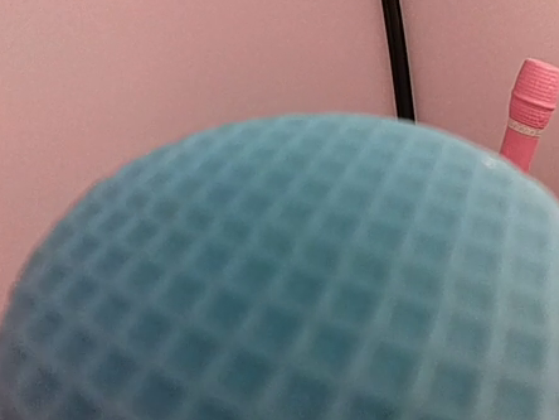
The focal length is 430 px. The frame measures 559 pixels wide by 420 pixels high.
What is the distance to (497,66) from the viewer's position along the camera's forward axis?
74.8 centimetres

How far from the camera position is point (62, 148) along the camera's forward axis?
1.690ft

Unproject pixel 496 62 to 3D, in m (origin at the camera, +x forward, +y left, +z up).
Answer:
(0.748, -0.425, 0.297)

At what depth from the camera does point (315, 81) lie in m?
0.775

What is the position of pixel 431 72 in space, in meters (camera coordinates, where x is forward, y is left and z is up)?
(0.877, -0.329, 0.304)

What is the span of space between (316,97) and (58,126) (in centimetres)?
46.0

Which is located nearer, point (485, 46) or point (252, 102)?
point (252, 102)

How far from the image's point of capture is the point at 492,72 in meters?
0.761

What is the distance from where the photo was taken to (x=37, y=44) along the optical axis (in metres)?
0.471

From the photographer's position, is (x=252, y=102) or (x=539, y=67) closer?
(x=539, y=67)

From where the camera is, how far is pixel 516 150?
0.369m

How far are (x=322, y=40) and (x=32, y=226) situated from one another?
1.943ft

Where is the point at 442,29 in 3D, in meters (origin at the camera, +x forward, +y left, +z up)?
(0.821, -0.340, 0.387)

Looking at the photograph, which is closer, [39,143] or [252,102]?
[39,143]

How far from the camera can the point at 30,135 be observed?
1.596 ft

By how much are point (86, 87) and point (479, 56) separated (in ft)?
2.367

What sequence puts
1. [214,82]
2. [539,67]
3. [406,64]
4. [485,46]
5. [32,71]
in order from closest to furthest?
[539,67] < [32,71] < [214,82] < [485,46] < [406,64]

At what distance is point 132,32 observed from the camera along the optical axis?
0.551 m

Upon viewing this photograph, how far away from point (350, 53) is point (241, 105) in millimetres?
289

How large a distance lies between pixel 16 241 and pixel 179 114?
0.292 metres

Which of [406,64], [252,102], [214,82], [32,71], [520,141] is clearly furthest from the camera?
[406,64]

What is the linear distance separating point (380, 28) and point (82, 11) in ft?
2.069

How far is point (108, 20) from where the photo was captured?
0.526 metres
